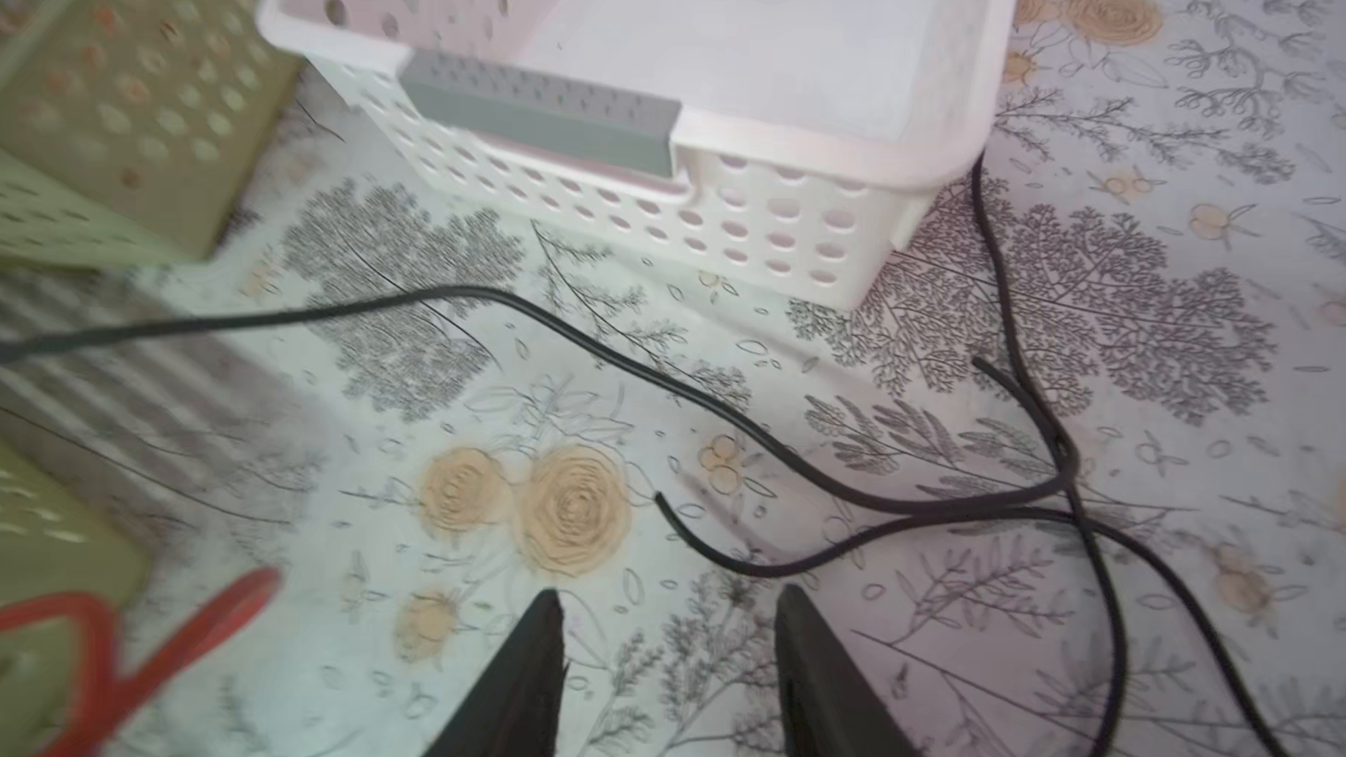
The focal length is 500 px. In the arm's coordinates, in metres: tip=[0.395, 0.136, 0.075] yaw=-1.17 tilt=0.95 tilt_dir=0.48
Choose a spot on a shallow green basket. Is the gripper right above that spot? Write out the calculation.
Shallow green basket: at (130, 87)
Where the gripper would land: (685, 614)
Offset right in the picture ≈ -0.208 m
Offset up in the picture ≈ 0.170 m
Picture right, in the arm's axes = (cos(yaw), sin(yaw)) = (cos(-1.17), sin(-1.17)) = (0.390, -0.921)
Picture up, in the arm's axes = (-sin(yaw), cos(yaw)) = (0.921, 0.390)
Move = offset right × picture right + offset up × picture up = -0.208 × (0.390, -0.921) + 0.170 × (0.921, 0.390) = (0.075, 0.258) m
New position = tip + move = (0.395, 0.136) + (0.075, 0.258) = (0.470, 0.394) m
Distance to move = √(0.075² + 0.258²) = 0.269 m
Lined up (within 0.02 m)? 0.269 ≥ 0.02, so no
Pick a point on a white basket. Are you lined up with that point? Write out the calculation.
White basket: at (818, 23)
Where the gripper would land: (685, 614)
Offset right in the picture ≈ 0.069 m
Offset up in the picture ≈ 0.234 m
Picture right, in the arm's axes = (cos(yaw), sin(yaw)) = (cos(-1.17), sin(-1.17)) = (0.390, -0.921)
Picture up, in the arm's axes = (-sin(yaw), cos(yaw)) = (0.921, 0.390)
Move = offset right × picture right + offset up × picture up = 0.069 × (0.390, -0.921) + 0.234 × (0.921, 0.390) = (0.242, 0.028) m
New position = tip + move = (0.395, 0.136) + (0.242, 0.028) = (0.637, 0.164) m
Distance to move = √(0.242² + 0.028²) = 0.244 m
Lined up (within 0.02 m)? 0.244 ≥ 0.02, so no
